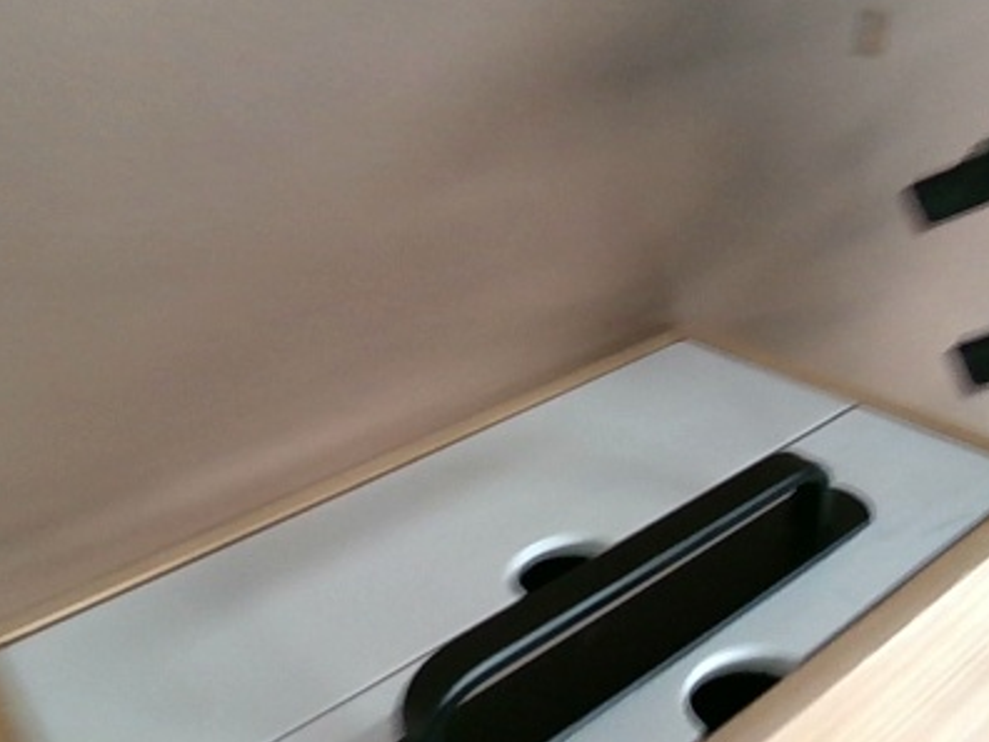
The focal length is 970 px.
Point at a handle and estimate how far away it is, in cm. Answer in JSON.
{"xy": [508, 685], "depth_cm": 27.3}
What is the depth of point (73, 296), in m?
0.305
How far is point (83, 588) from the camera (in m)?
0.340
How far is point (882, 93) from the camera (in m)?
0.542
